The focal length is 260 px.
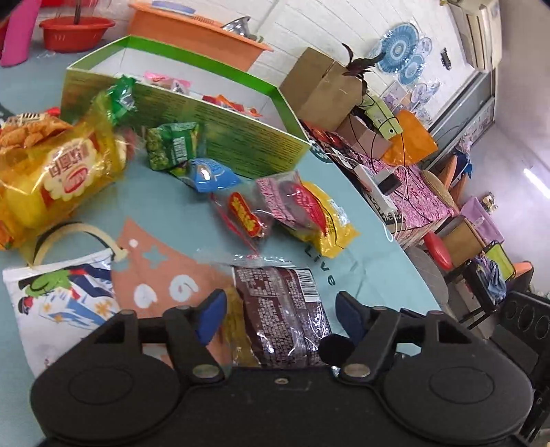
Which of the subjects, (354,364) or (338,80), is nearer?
(354,364)

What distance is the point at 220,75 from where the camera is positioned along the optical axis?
0.350 m

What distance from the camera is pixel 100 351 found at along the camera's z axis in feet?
0.186

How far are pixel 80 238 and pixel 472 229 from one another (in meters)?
2.658

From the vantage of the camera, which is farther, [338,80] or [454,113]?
[454,113]

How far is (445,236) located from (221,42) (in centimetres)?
249.9

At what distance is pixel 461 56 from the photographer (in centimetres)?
106.6

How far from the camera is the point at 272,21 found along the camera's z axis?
569 millimetres

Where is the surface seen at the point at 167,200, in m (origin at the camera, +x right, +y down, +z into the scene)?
(-0.098, -0.029, 0.201)

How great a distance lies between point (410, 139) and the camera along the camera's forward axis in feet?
3.701

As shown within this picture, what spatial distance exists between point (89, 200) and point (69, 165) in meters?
0.068

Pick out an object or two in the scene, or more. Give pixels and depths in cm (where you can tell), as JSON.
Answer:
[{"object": "green box", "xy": [220, 138], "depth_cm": 23.6}, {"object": "brown packet", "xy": [282, 316]}, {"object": "green pouch", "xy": [170, 146], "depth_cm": 19.7}, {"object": "yellow bag", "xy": [58, 172]}, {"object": "teal bench", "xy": [371, 275], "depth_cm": 29.6}, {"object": "blue pouch", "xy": [210, 174], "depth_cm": 21.0}]

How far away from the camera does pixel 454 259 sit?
2.047m

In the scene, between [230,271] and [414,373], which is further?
[230,271]

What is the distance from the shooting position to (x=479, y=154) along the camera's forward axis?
8.579 ft

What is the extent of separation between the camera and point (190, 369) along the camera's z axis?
0.193 ft

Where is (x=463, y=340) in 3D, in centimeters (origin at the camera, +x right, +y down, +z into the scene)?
(6.3, 3.6, 6.6)

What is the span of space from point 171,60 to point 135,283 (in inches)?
13.97
